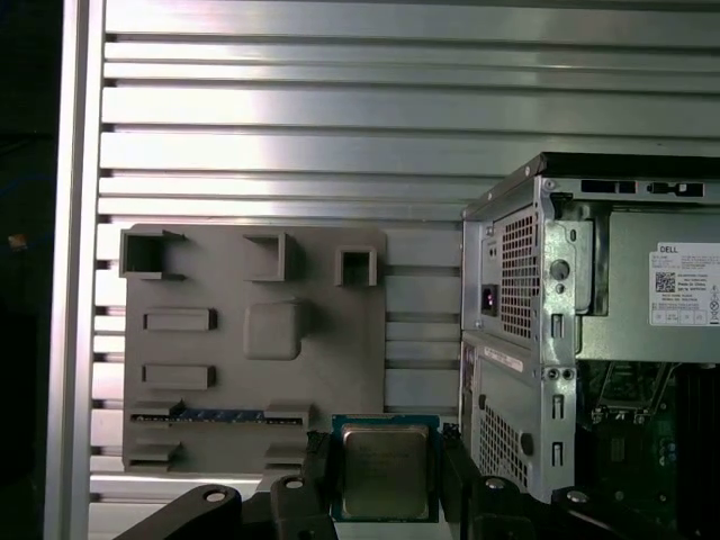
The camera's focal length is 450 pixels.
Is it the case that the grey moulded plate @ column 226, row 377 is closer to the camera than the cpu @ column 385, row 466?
no
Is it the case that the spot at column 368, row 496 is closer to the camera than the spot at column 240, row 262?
yes
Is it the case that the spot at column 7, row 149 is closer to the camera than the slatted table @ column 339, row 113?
no
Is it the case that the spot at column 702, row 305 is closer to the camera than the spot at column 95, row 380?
yes
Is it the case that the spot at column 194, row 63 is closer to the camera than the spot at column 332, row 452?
no
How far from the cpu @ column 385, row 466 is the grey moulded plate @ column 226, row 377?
around 25.6 cm
